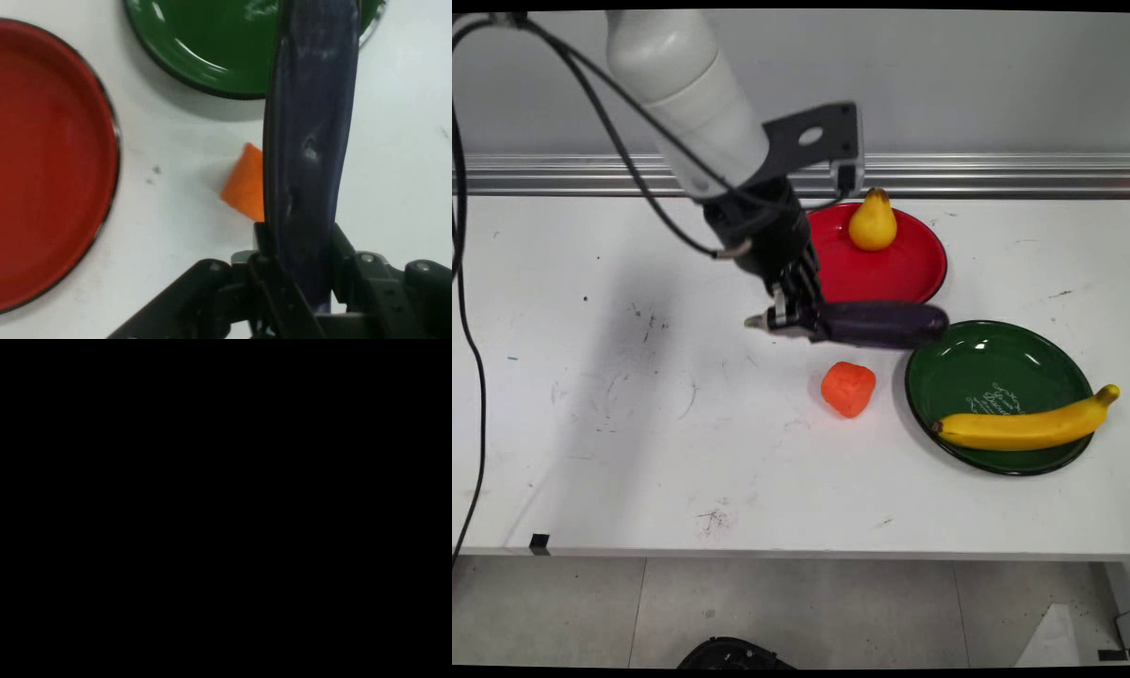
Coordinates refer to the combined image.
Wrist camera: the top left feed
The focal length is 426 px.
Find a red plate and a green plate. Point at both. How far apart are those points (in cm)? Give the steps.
Red plate: at (49, 162), depth ≈ 36.0 cm
Green plate: at (211, 43), depth ≈ 36.5 cm
Gap in the image plane ≈ 16.9 cm
Depth gap = 36.5 - 36.0 = 0.5 cm
Straight-line distance = √(gap in the image plane² + depth gap²) = √(16.9² + 0.5²) = 16.9 cm
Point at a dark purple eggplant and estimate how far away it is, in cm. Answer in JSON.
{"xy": [311, 149], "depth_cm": 15.8}
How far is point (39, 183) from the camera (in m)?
0.359
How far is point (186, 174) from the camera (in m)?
0.359
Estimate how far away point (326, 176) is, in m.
0.161
